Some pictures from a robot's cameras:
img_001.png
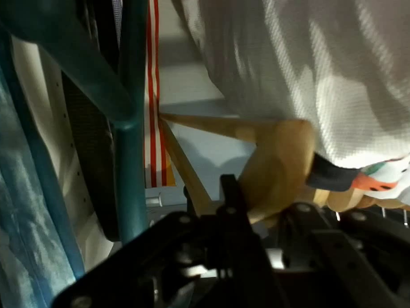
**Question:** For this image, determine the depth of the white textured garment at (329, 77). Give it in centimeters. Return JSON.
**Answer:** {"estimate_cm": 19.3}

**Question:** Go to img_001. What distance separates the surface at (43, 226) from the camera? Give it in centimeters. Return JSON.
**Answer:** {"estimate_cm": 17.6}

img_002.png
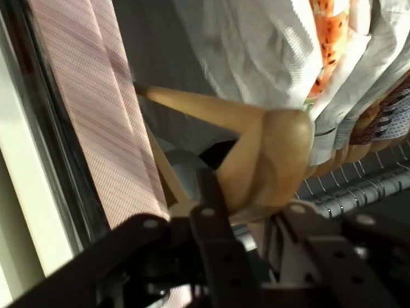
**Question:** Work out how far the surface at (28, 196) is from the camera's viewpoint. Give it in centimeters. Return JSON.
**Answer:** {"estimate_cm": 22.2}

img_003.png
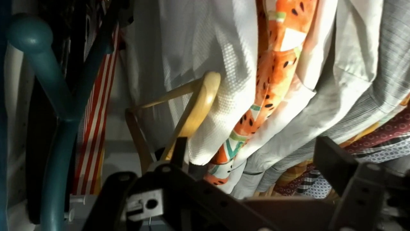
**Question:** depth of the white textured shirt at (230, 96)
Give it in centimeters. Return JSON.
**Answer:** {"estimate_cm": 18.7}

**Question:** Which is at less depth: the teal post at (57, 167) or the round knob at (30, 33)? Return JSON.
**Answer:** {"estimate": "round knob"}

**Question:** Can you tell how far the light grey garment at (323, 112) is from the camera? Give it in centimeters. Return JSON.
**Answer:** {"estimate_cm": 21.1}

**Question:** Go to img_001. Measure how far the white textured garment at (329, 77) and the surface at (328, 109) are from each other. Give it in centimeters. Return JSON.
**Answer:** {"estimate_cm": 2.2}

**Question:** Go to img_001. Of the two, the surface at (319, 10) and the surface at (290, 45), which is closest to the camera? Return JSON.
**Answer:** {"estimate": "surface at (319, 10)"}

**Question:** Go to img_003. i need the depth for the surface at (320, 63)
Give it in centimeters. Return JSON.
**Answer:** {"estimate_cm": 19.6}

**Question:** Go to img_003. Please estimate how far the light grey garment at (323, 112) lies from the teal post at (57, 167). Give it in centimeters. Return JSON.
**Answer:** {"estimate_cm": 24.9}

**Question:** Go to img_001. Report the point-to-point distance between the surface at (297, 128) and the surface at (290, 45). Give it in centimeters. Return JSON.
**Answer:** {"estimate_cm": 11.3}

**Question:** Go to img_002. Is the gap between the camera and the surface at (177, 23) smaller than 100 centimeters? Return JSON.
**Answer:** {"estimate": true}

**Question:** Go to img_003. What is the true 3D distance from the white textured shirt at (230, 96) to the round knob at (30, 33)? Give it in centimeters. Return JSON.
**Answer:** {"estimate_cm": 15.1}

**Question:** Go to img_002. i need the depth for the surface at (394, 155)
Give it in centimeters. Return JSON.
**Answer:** {"estimate_cm": 64.6}

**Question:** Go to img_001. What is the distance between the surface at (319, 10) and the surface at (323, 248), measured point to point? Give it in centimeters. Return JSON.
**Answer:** {"estimate_cm": 13.7}

